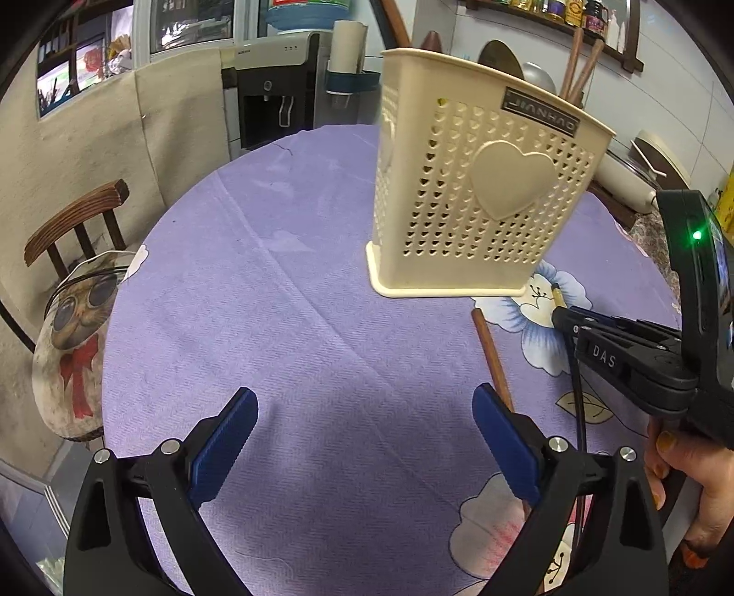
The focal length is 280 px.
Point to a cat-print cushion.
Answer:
(78, 330)

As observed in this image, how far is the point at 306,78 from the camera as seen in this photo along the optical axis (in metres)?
0.544

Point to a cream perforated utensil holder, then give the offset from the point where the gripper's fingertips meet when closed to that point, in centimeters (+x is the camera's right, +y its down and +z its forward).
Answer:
(468,184), offset (5.4, -10.0, 0.1)

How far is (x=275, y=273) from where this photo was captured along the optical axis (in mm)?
200

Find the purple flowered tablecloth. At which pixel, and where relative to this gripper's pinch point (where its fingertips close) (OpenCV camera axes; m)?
(275, 321), offset (-0.058, -0.027, 0.042)

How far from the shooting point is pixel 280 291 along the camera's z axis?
0.189m

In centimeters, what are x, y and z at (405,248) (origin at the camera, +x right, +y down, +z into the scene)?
(2.3, -3.7, 16.7)

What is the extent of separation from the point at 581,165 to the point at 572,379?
0.481 feet

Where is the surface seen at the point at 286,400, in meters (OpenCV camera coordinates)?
(-0.043, 0.049, 0.141)

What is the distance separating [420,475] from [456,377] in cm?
6.3

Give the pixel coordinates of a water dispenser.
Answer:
(271, 101)

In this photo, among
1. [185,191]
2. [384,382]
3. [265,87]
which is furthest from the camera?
[185,191]

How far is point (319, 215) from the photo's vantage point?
252mm

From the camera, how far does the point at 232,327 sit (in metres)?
0.167

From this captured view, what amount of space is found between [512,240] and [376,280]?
9.9 centimetres

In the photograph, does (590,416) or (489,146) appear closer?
(489,146)

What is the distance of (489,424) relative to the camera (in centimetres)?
9.6

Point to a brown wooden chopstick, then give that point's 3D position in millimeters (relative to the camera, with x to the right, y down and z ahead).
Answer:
[493,358], at (81, 32, 165)

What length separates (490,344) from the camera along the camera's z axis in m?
0.171

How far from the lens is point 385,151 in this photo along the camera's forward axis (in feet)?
0.456

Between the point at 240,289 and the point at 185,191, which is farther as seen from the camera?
the point at 185,191

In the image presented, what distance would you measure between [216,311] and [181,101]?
0.842m
